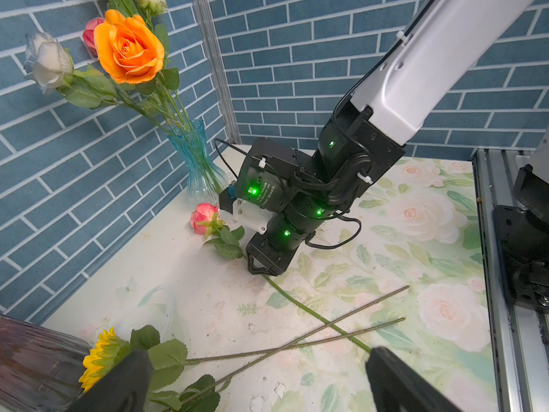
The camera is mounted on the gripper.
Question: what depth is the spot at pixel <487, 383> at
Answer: About 0.285 m.

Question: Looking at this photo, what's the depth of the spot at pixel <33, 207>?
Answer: About 0.399 m.

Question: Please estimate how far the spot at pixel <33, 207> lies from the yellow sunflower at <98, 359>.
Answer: About 0.307 m.

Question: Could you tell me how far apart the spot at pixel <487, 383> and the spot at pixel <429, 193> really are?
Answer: About 0.340 m.

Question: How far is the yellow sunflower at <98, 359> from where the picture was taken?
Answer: About 0.286 m.

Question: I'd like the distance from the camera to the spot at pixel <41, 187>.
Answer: About 0.406 m.

